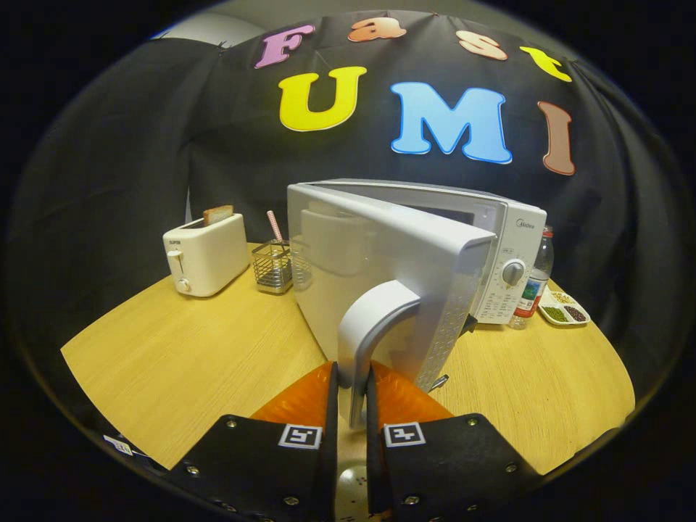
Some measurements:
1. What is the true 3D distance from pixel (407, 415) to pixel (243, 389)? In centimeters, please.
26.5 centimeters.
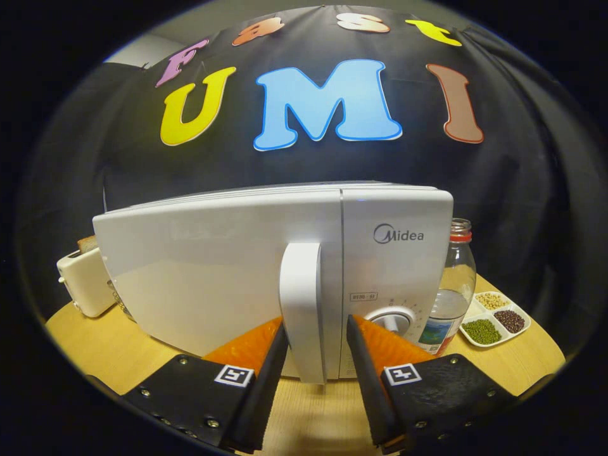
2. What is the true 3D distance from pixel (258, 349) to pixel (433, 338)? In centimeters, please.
16.4 centimeters.
